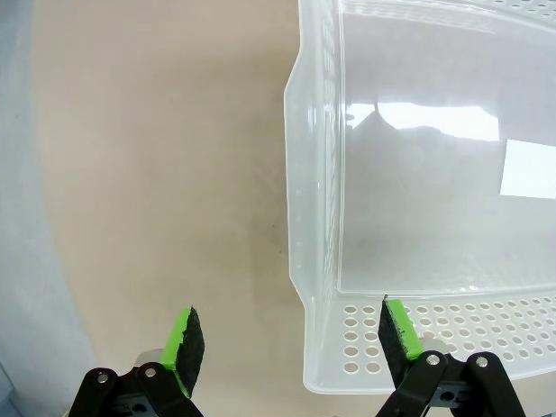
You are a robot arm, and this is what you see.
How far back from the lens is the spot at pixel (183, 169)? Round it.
0.20 m
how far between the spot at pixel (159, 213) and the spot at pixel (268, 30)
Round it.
0.14 m
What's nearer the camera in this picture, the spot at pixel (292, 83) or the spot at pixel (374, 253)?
the spot at pixel (292, 83)
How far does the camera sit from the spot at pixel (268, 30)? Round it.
0.16 m
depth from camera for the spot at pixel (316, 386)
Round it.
0.15 m
